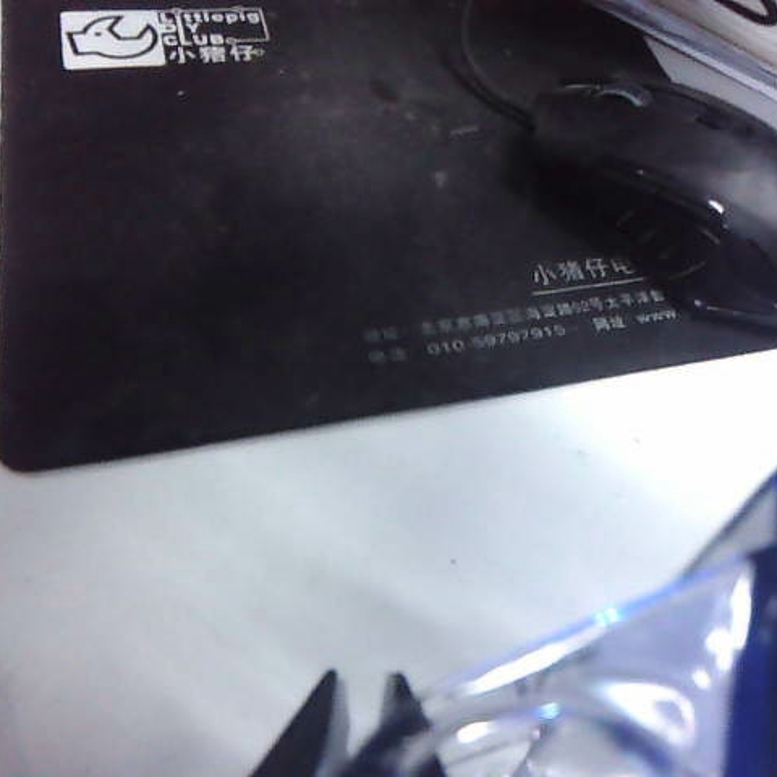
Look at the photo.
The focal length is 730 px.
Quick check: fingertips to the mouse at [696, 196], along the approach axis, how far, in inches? 6.3
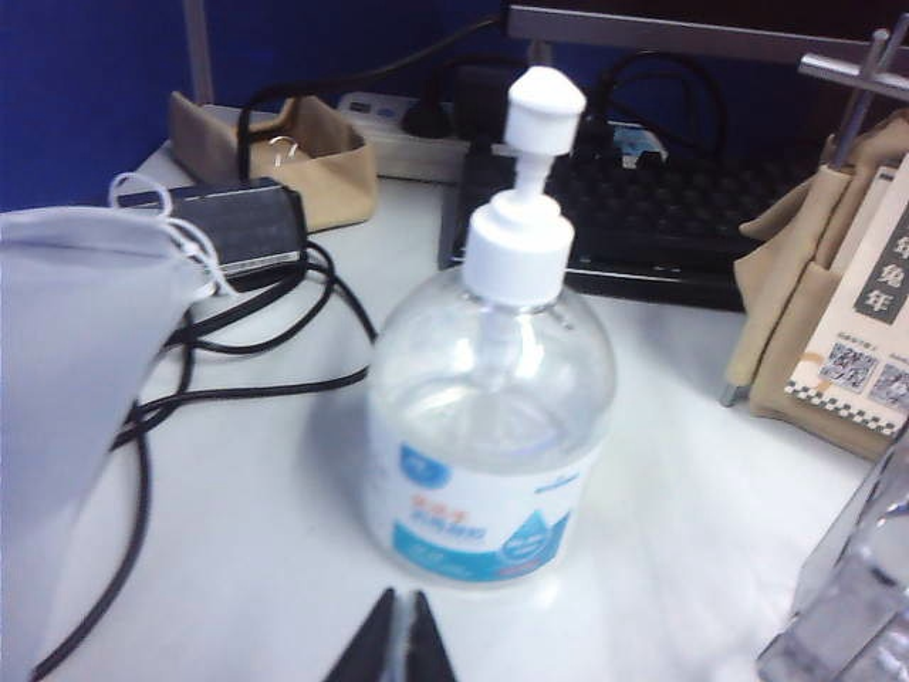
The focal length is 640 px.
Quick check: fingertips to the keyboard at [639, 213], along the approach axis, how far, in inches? 13.8
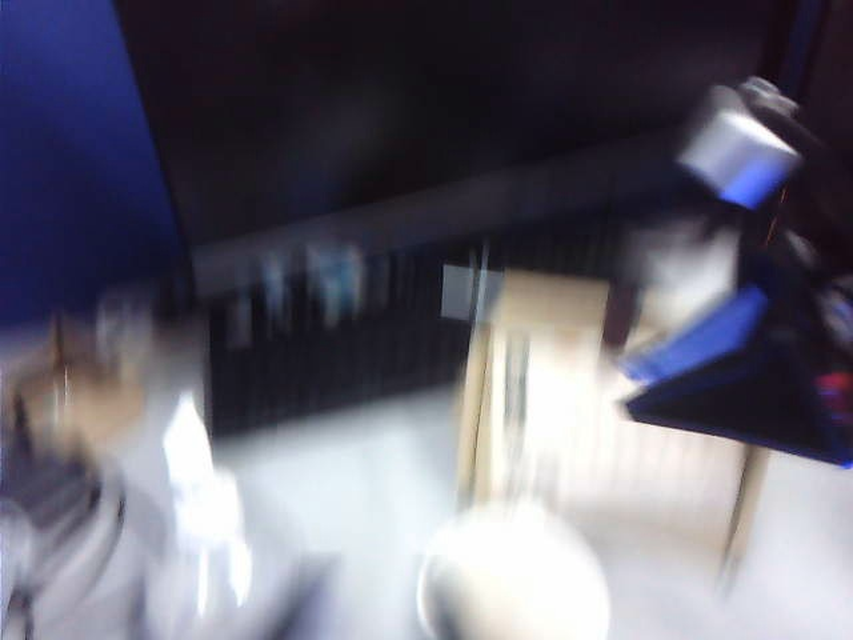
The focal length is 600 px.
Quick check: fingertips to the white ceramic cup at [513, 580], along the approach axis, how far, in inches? 8.3
